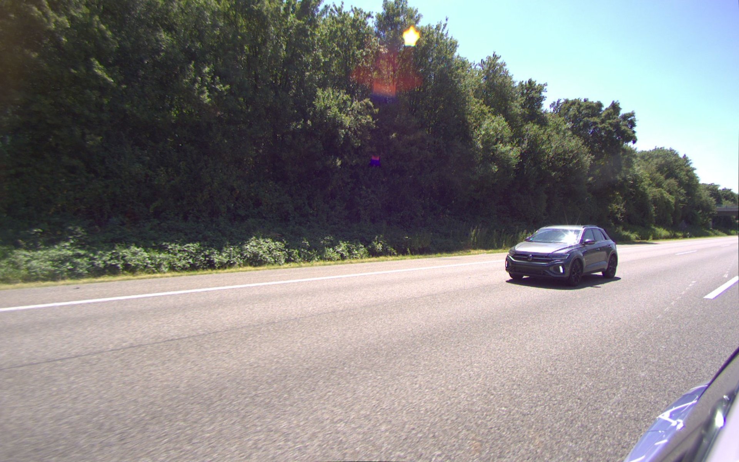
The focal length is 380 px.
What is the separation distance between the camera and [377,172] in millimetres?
22954

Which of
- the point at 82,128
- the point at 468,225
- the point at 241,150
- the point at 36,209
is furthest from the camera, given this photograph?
the point at 468,225

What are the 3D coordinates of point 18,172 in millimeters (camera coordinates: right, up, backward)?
(-12716, 1906, -14047)

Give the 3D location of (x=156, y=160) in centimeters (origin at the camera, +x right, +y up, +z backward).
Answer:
(-845, 258, -1547)

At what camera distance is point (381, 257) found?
16.9 m

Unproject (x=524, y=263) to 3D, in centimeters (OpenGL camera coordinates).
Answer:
(437, -98, -1042)

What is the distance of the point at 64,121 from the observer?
13618 mm

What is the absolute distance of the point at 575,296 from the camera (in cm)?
806

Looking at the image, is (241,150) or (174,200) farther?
(241,150)

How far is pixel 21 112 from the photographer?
13557 millimetres

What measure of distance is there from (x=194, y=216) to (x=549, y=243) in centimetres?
1391

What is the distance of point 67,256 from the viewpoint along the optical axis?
37.9 feet

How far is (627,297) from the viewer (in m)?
8.01

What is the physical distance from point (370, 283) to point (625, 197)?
54225 mm

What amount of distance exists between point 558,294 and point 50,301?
33.7 feet

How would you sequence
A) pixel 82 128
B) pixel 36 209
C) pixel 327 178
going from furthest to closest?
pixel 327 178
pixel 82 128
pixel 36 209

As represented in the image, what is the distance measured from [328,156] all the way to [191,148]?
278 inches

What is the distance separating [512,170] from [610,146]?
58.5 ft

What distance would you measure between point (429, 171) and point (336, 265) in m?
14.6

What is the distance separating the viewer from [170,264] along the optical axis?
1306 cm

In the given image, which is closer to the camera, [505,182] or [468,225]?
[468,225]

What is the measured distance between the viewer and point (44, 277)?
34.8 ft
